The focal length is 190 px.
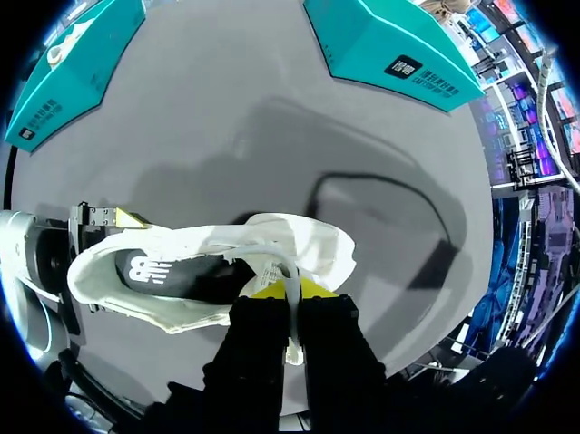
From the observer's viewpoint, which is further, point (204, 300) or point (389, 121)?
point (389, 121)

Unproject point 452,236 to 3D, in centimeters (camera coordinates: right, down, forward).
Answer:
(35.3, 4.7, 30.7)

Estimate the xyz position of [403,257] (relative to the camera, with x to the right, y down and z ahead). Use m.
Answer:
(0.185, 0.069, 0.271)

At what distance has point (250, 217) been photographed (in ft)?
0.71

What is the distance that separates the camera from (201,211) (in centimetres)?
20.9

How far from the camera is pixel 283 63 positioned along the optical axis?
0.23 metres

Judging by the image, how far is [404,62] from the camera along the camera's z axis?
0.18 meters

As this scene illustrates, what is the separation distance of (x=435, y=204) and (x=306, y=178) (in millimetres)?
265

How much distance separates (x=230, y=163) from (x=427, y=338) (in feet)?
1.74

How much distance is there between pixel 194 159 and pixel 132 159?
98 mm

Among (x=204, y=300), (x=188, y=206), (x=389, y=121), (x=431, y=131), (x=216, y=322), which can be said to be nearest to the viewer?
(x=216, y=322)

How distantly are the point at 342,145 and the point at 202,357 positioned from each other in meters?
0.37

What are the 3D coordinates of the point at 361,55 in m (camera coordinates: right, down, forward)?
(0.102, -0.231, 0.189)

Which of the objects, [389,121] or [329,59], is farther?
[389,121]

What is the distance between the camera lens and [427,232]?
0.937 feet

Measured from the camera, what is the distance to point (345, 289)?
24.7 cm

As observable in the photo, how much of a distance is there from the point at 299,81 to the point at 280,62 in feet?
0.17

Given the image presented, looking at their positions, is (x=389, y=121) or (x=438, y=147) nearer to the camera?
(x=389, y=121)

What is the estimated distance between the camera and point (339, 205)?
0.25m

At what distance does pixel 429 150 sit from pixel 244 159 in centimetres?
34.8

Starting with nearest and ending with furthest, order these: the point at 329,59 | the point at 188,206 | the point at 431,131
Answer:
the point at 188,206
the point at 329,59
the point at 431,131

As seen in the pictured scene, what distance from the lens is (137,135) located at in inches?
7.34

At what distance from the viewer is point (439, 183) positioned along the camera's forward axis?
0.977ft
